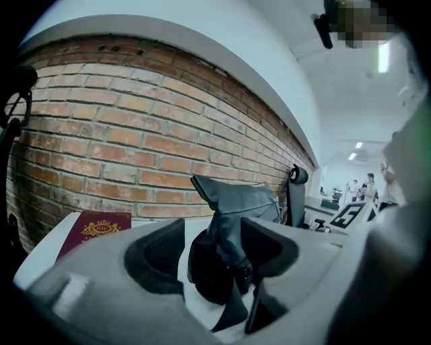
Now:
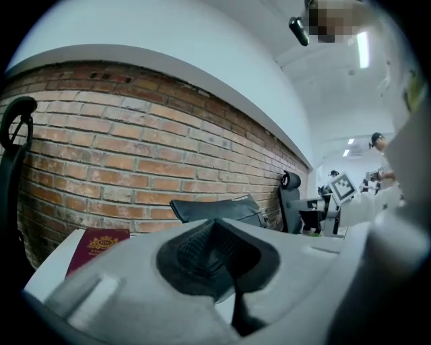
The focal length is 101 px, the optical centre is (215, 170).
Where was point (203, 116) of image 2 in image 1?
[219, 95]
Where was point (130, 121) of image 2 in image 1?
[140, 93]
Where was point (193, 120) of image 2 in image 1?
[209, 98]
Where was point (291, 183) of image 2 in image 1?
[299, 178]
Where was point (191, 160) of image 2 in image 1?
[204, 141]
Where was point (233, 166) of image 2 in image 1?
[246, 153]
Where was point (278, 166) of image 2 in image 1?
[288, 159]
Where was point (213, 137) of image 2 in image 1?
[228, 119]
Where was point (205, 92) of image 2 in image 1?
[222, 71]
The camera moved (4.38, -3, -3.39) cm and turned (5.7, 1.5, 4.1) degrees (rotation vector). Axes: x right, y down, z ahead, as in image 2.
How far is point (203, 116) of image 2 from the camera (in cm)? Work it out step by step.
In image 1: (219, 95)
Lens distortion: too large to triangulate
Depth by eye ≈ 46.3 cm
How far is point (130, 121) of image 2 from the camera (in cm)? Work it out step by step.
In image 1: (140, 93)
Lens distortion: too large to triangulate
Depth by eye ≈ 29.7 cm
